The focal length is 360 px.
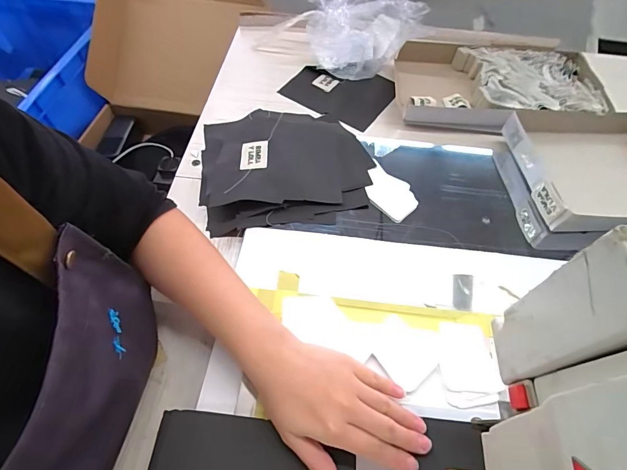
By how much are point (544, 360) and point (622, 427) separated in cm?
6.0

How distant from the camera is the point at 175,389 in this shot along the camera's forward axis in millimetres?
365

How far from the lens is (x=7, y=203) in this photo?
0.20 m

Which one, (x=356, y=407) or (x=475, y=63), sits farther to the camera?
(x=475, y=63)

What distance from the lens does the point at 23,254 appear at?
0.21 m

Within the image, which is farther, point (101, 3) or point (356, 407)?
point (101, 3)

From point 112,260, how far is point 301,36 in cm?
57.1

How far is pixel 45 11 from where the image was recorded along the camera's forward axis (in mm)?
802

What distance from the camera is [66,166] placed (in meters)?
0.24

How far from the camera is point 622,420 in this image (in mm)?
140

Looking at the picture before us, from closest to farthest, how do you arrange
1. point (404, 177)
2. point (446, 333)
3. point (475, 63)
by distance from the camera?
point (446, 333) → point (404, 177) → point (475, 63)

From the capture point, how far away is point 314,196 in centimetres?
45.0

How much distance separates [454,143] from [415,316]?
0.32 meters

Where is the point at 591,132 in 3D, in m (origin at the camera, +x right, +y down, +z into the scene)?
(0.430, -0.160, 0.550)

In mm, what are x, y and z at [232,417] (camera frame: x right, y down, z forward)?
(-72, 160, 331)

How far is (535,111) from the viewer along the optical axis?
0.53m

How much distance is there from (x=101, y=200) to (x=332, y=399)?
0.794 ft

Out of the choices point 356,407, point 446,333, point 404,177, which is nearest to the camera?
point 356,407

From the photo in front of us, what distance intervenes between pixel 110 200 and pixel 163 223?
0.220 ft

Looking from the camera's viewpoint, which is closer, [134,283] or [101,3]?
[134,283]

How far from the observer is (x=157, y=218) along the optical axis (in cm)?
34.8

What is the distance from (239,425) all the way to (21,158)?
264 mm

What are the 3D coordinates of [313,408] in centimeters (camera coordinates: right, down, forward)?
(0.0, 14.0, 30.3)
